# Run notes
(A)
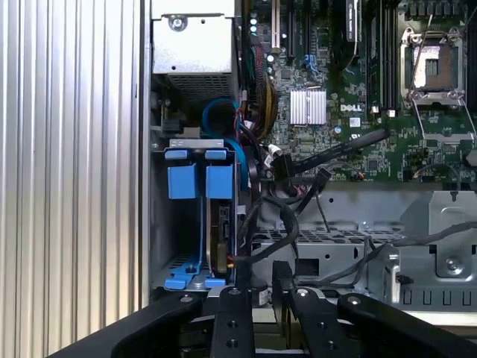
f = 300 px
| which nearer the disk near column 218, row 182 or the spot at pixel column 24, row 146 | the disk near column 218, row 182 |
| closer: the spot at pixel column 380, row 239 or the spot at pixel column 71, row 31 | the spot at pixel column 380, row 239 |
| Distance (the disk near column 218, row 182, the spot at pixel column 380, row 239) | 0.197 m |
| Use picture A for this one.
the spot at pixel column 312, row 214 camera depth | 0.380 m |
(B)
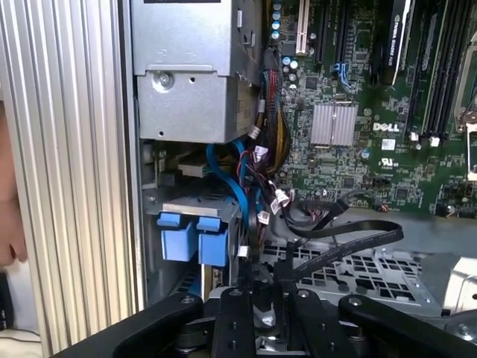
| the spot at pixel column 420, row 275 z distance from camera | 0.306 m |
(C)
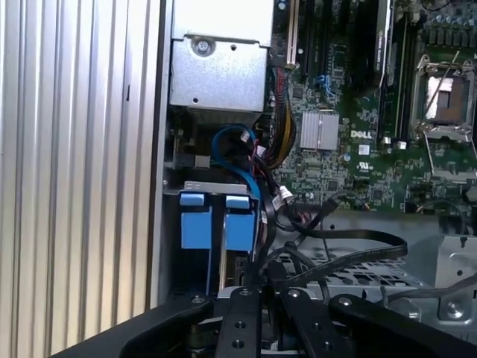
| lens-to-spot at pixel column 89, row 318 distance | 0.362 m |
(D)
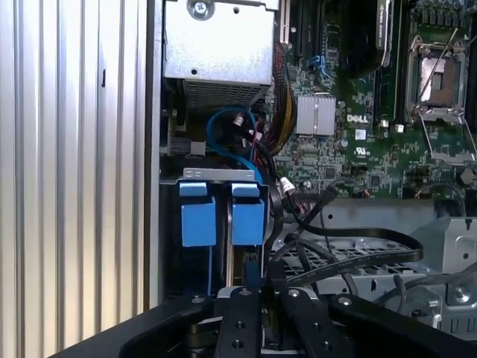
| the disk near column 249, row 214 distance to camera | 0.184 m |
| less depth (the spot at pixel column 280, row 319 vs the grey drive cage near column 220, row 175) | the spot at pixel column 280, row 319 |
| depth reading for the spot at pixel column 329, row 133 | 0.323 m |
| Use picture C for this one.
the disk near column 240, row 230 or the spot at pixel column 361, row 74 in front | the disk near column 240, row 230 |
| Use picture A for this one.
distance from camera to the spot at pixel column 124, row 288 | 0.396 m |
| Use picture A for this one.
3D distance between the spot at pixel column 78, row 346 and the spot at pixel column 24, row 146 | 0.414 m |
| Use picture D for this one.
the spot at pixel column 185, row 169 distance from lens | 0.177 m |
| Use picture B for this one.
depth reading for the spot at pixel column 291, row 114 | 0.322 m |
